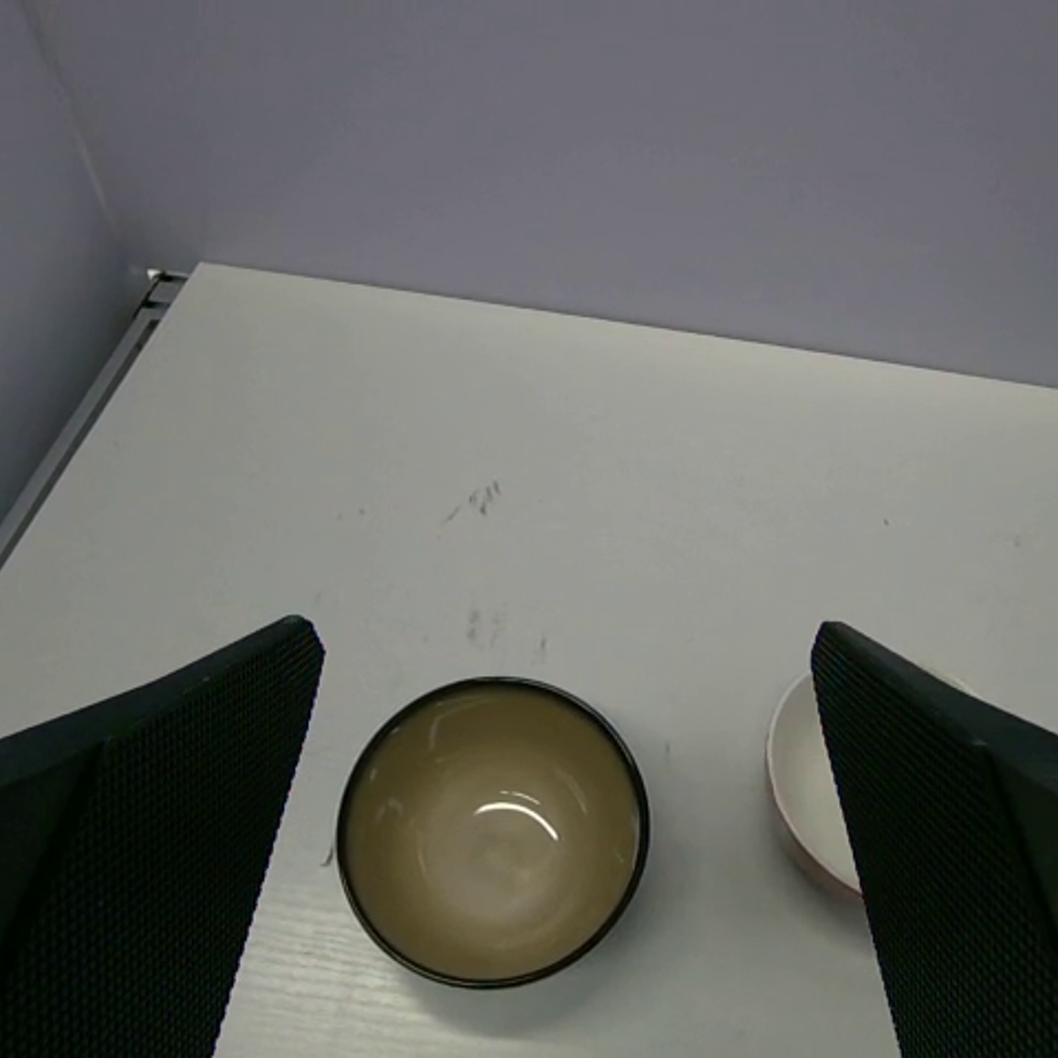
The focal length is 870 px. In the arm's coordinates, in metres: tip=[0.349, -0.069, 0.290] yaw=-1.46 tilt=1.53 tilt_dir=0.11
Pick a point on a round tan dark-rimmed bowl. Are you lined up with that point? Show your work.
Round tan dark-rimmed bowl: pixel (494, 805)
Going straight down, the gripper lands at: (526, 948)
Offset right in the picture ≈ -0.018 m
Offset up in the picture ≈ 0.062 m
Picture right, in the arm's axes = (cos(yaw), sin(yaw)) = (cos(-1.46), sin(-1.46)) = (0.111, -0.994)
Picture up, in the arm's axes = (-sin(yaw), cos(yaw)) = (0.994, 0.111)
Move = offset right * picture right + offset up * picture up = -0.018 * (0.111, -0.994) + 0.062 * (0.994, 0.111) = (0.060, 0.025) m
New position = tip + move = (0.349, -0.069) + (0.060, 0.025) = (0.409, -0.044) m
Length of the move = sqrt(0.060^2 + 0.025^2) = 0.065 m
Lined up (within 0.02 m)? 0.065 >= 0.02, so no
